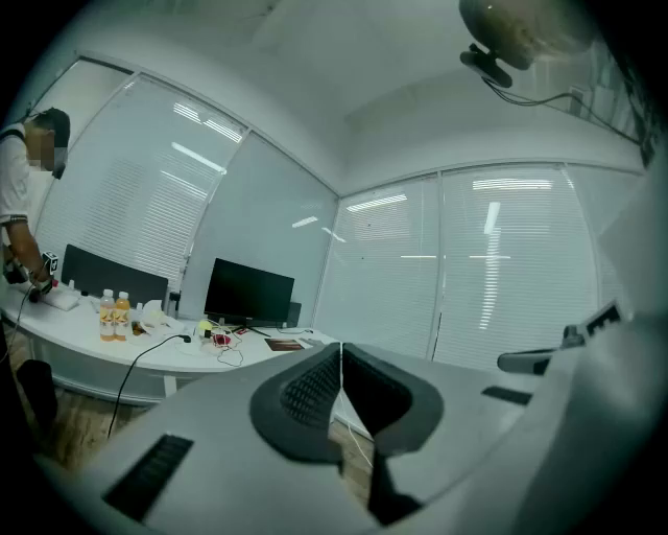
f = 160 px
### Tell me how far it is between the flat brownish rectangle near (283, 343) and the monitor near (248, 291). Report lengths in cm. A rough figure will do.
approx. 43cm

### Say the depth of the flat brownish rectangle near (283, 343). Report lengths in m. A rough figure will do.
approx. 1.00m

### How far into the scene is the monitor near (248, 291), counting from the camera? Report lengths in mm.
approx. 1007mm

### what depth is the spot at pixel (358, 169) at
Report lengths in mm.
approx. 1829mm

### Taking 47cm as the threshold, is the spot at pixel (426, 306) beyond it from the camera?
yes

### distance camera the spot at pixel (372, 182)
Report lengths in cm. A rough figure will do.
approx. 162cm

